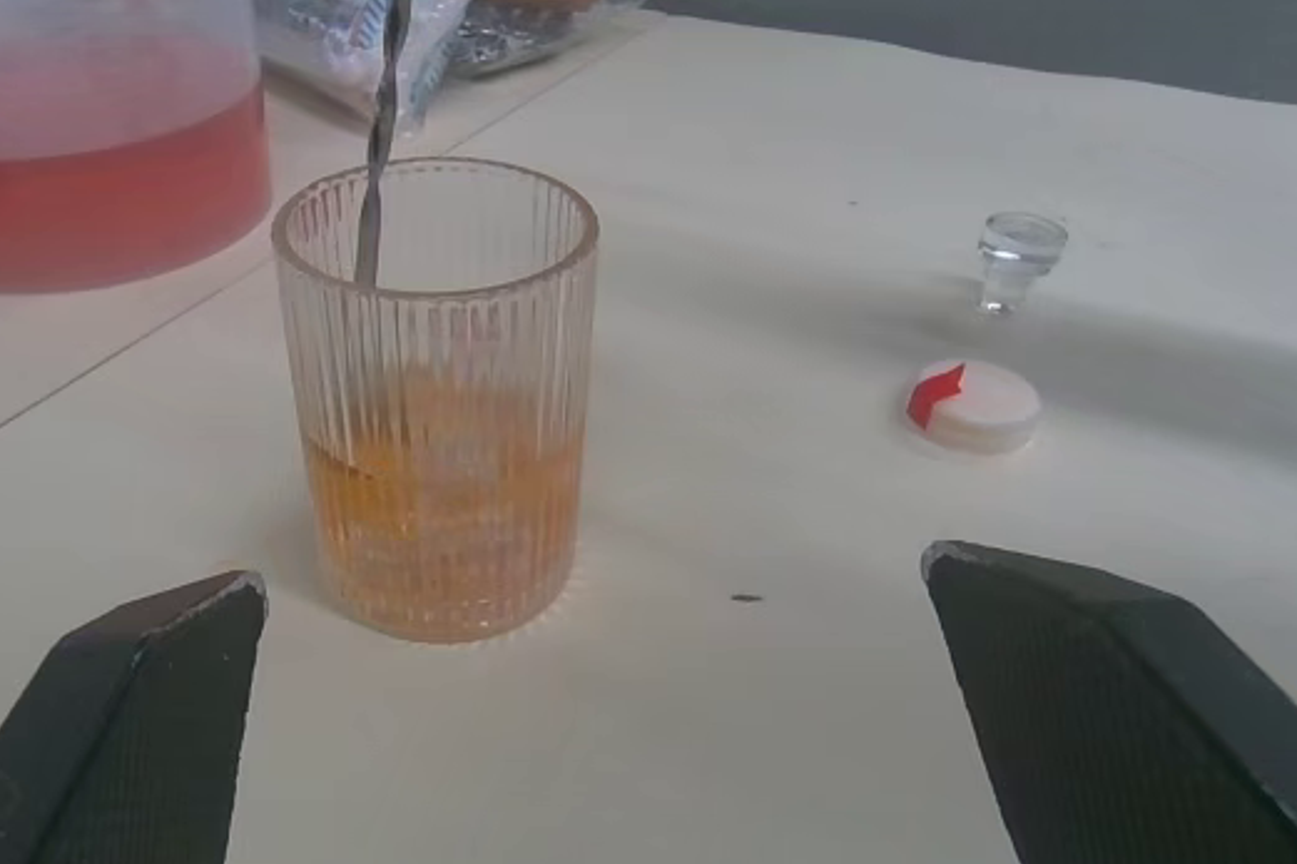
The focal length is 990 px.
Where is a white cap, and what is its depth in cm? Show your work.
Pixel: (974, 407)
Opposite edges: (912, 391), (1035, 422)
Span in pixels = √((1035 − 912)² + (422 − 391)²) = 127 px
Actual span ≈ 3.7 cm
Depth = focal length × actual span ÷ span in pixels = 990 × 3.7 ÷ 127 = 28.8 cm
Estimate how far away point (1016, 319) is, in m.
0.354
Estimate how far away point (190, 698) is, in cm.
8.0
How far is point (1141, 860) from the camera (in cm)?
6.9
